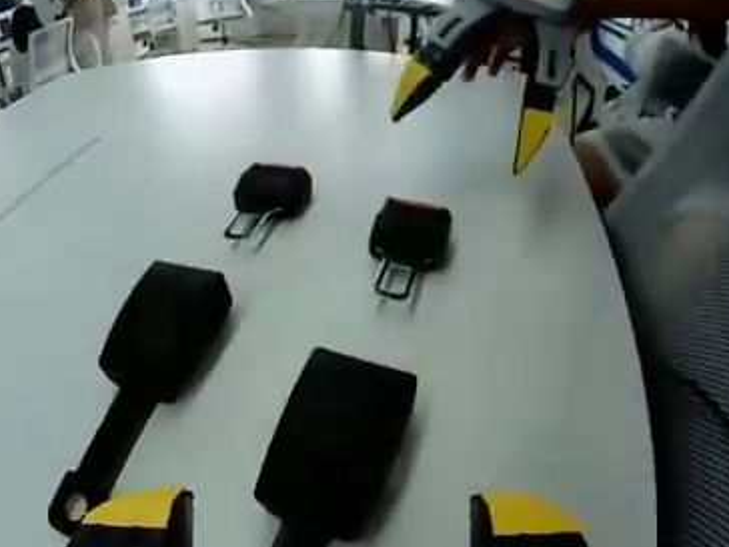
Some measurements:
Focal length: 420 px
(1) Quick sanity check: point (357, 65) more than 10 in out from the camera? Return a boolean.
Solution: True
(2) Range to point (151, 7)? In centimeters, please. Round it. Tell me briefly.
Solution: The depth of point (151, 7) is 303 cm.
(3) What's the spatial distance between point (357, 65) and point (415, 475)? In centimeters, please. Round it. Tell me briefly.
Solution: The straight-line distance between point (357, 65) and point (415, 475) is 63 cm.
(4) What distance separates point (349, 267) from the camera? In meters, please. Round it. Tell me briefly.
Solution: Seen from the camera, point (349, 267) lies at a depth of 0.27 m.
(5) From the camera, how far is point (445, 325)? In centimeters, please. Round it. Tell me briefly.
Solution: The z-distance from the camera to point (445, 325) is 24 cm.
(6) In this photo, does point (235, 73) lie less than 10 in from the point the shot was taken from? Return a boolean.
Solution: False
